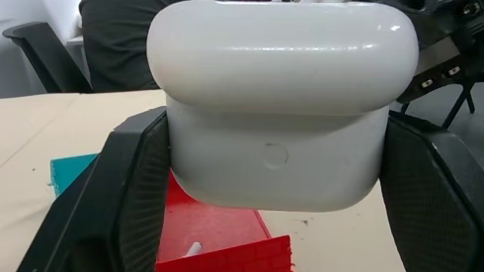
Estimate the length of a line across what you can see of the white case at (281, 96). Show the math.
Physical size ≈ 4.8 cm
Endpoints: (279, 209), (283, 3)
Size in the image = √((283 − 279)² + (209 − 3)²) = 206 px
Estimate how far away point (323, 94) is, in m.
0.077
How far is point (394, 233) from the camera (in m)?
0.086
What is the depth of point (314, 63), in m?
0.075
